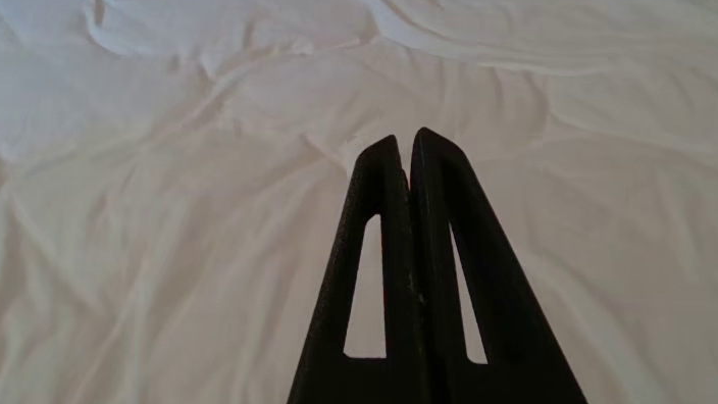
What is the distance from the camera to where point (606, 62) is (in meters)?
0.625

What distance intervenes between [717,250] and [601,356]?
0.129 metres

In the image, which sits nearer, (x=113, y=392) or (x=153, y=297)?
(x=113, y=392)

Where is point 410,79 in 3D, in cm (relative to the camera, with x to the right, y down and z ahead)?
(4.7, -11.4, 61.2)

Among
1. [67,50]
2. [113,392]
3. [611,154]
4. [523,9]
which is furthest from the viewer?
[523,9]

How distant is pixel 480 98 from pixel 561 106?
0.229ft

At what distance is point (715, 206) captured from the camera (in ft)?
1.611

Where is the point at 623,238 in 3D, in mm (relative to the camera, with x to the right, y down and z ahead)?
(187, 25, 471)

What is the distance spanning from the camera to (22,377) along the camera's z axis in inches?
15.80

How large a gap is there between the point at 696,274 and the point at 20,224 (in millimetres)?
480

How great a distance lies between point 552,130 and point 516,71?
0.290 ft

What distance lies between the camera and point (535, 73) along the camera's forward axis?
0.616 meters

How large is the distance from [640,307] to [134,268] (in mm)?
339

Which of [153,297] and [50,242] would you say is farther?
[50,242]

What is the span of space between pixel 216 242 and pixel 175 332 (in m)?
0.075

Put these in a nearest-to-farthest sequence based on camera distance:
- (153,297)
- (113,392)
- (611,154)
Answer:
(113,392), (153,297), (611,154)

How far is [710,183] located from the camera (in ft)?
1.667

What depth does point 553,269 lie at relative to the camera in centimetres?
45.1

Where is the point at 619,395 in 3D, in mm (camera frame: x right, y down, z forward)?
(153, 113, 392)

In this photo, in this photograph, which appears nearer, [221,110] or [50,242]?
[50,242]

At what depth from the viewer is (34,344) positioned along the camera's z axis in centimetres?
41.6

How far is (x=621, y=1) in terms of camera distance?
704mm

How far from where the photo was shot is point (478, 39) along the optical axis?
65.9 centimetres
